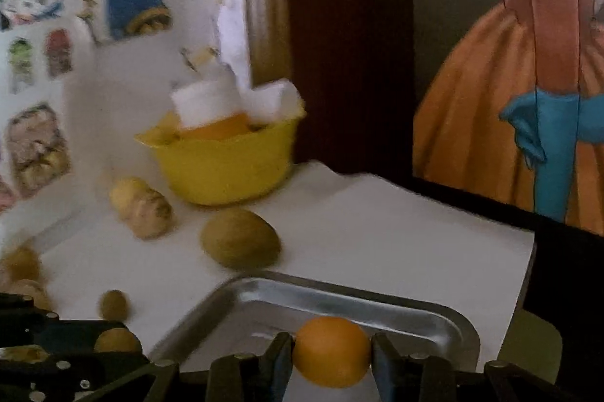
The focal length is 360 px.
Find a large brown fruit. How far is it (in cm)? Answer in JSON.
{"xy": [236, 238], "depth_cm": 30.4}
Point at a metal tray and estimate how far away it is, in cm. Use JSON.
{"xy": [250, 308], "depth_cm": 28.1}
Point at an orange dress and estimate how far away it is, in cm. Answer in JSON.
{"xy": [471, 144], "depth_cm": 58.4}
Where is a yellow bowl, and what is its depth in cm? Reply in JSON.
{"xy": [245, 166], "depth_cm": 38.4}
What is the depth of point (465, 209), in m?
0.658
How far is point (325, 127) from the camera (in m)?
0.564
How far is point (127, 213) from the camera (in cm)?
40.3
